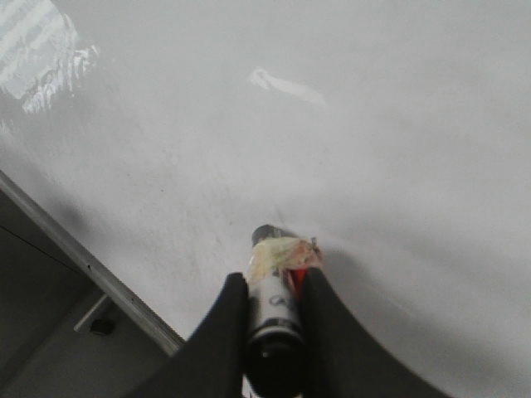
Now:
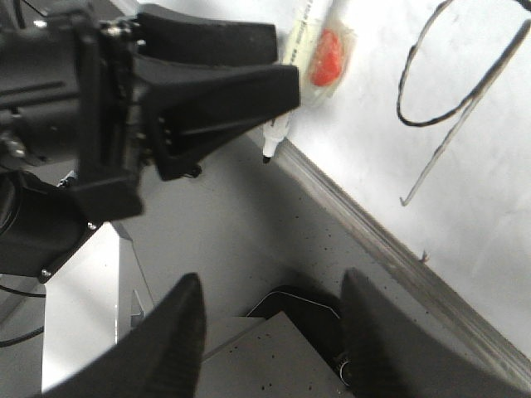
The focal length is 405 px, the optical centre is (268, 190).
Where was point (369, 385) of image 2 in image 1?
on the gripper
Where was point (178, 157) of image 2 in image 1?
moved
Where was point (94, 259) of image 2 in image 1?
out of view
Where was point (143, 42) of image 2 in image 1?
moved
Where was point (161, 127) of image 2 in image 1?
moved
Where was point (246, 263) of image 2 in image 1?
out of view
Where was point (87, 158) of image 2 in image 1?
moved
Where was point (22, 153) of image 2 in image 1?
moved
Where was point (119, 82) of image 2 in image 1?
moved
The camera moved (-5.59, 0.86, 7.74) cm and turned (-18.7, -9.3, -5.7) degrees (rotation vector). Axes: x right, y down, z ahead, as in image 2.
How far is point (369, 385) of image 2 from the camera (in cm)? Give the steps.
In image 1: it moves with the camera, so can't triangulate
Depth by eye ~ 8.1 cm
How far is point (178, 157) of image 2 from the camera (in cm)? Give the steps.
In image 1: it moved, so can't triangulate
Depth by eye ~ 18.4 cm
